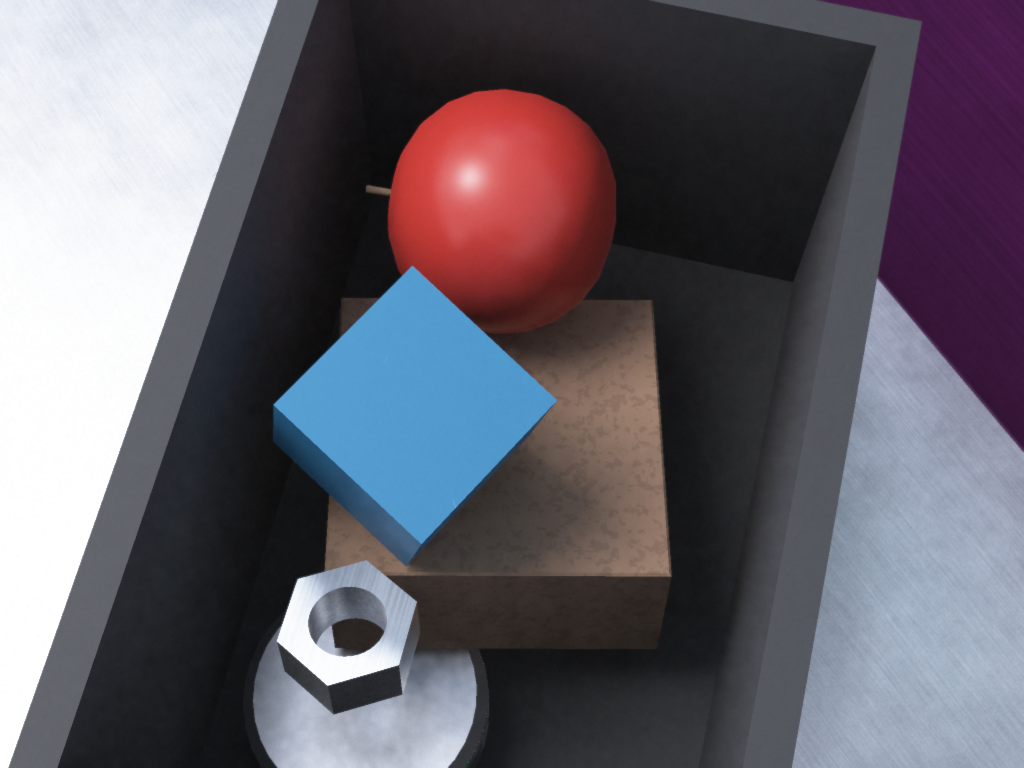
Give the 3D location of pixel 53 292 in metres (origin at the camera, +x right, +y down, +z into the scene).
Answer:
(-0.185, -0.037, 0.692)

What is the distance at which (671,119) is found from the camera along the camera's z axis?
23.78 inches

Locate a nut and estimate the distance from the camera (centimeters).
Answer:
[338,604], 54.2 centimeters

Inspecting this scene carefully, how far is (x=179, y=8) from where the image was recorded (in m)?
0.74

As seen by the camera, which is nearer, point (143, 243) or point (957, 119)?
point (143, 243)

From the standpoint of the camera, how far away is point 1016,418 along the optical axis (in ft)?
3.69

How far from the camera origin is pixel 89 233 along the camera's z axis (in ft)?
2.30

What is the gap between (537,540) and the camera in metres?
0.56

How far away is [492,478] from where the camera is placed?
0.57 meters

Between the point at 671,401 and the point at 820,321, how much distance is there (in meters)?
0.16

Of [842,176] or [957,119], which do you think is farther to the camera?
[957,119]

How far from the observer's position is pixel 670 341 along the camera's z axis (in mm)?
681

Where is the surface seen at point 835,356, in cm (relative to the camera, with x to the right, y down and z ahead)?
(9.4, -0.8, 49.6)

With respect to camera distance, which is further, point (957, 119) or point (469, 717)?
point (957, 119)

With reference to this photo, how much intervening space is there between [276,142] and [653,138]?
0.15 metres

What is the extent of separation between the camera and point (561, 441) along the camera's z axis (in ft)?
1.89

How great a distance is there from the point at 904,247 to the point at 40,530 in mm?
665

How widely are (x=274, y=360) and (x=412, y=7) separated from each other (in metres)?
0.13
